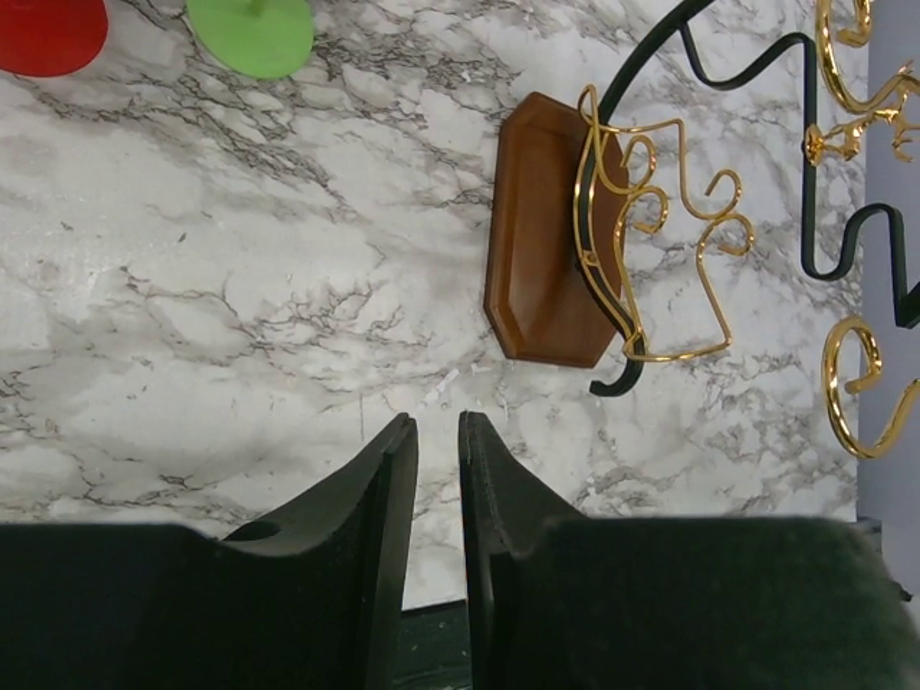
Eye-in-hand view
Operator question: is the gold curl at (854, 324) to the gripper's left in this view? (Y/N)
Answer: N
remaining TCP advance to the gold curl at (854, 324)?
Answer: 4.5 cm.
